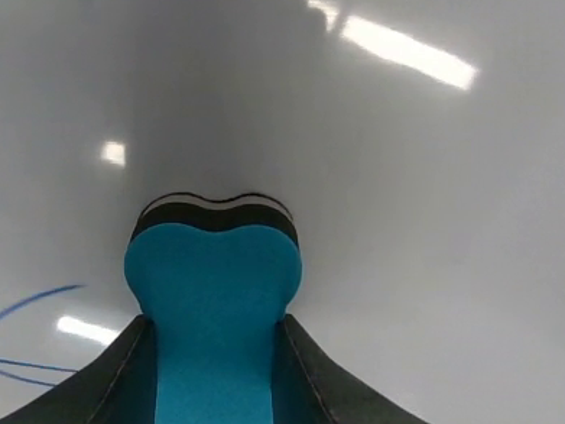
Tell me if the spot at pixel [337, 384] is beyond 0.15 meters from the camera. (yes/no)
No.
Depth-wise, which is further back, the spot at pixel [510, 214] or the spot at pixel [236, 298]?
spot at pixel [510, 214]
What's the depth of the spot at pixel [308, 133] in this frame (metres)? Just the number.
0.137
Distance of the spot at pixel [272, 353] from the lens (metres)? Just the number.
0.139
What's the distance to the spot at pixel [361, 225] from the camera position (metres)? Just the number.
0.150
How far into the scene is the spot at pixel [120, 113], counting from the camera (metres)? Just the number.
0.131
